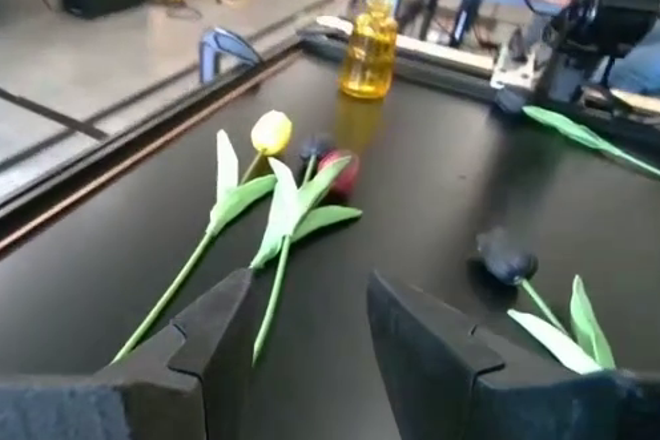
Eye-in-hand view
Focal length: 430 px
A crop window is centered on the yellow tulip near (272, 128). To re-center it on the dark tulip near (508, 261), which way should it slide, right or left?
right

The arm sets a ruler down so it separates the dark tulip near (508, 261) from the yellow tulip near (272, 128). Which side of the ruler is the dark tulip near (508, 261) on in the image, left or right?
right

